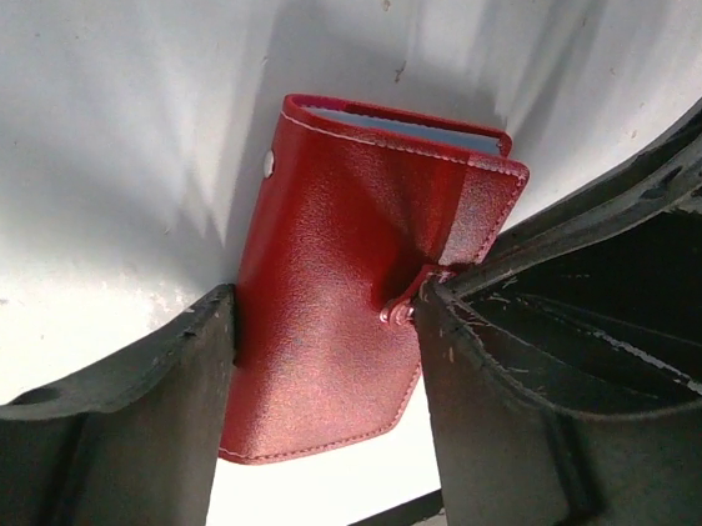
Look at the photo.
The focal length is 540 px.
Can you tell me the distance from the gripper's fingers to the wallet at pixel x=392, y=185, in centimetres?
About 3.7 centimetres straight-line.

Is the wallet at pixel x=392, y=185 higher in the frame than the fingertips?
Yes.

